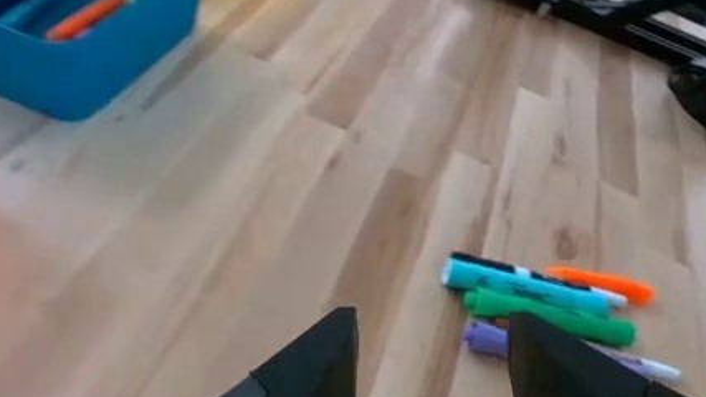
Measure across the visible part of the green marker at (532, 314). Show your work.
Physical span ≈ 12.3 cm
Endpoints: (463, 299), (634, 336)
Span in pixels = √((634 − 463)² + (336 − 299)²) = 175 px
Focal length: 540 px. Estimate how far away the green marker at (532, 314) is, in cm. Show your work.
Depth = focal length × physical span ÷ span in pixels = 540 × 12.3 ÷ 175 = 38.0 cm
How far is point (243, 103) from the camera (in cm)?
42.6
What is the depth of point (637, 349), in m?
0.379
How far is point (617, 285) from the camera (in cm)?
40.1
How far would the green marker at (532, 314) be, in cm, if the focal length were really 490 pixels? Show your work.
Depth = focal length × physical span ÷ span in pixels = 490 × 12.3 ÷ 175 = 34.4 cm
